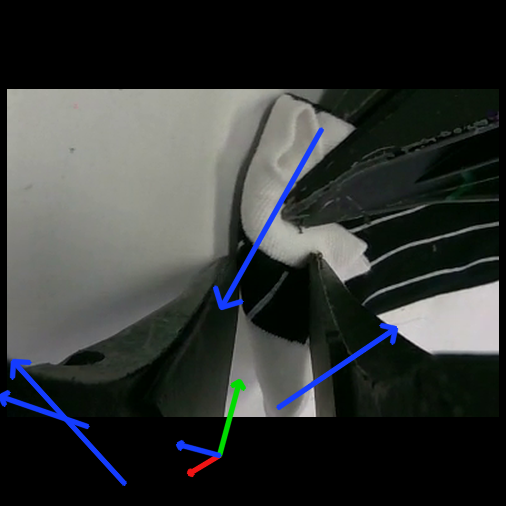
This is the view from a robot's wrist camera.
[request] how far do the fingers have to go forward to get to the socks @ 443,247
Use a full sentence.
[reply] The approach-axis offset between the TCP and the socks @ 443,247 is 3.2 cm.
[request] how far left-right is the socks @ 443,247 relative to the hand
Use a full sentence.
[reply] In the left-right direction, the socks @ 443,247 is displaced from the claw by 6.6 cm to the right.
